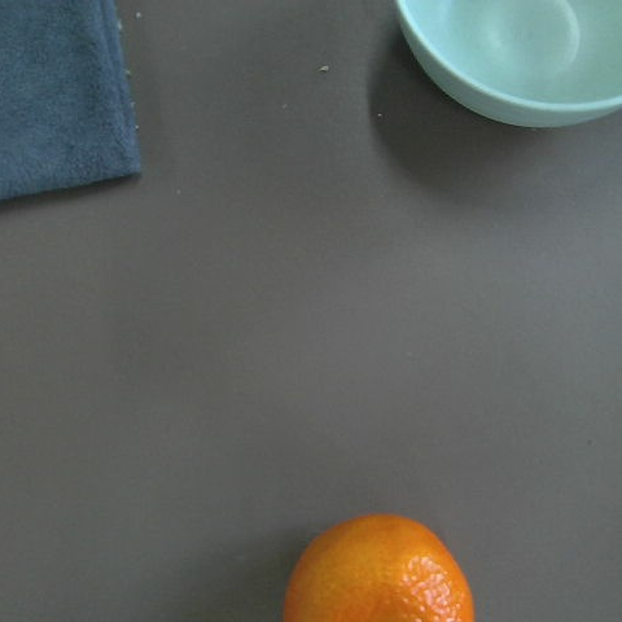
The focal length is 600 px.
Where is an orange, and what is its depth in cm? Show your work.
Position in the image: (377, 566)
Edges: (294, 568), (459, 568)
Size in pixels = 459 - 294 = 165 px
Physical size ≈ 6.2 cm
Depth = focal length × physical size / size in pixels = 600 × 6.2 / 165 = 22.5 cm
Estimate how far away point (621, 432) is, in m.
0.266
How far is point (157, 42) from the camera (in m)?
0.297
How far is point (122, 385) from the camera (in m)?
0.273
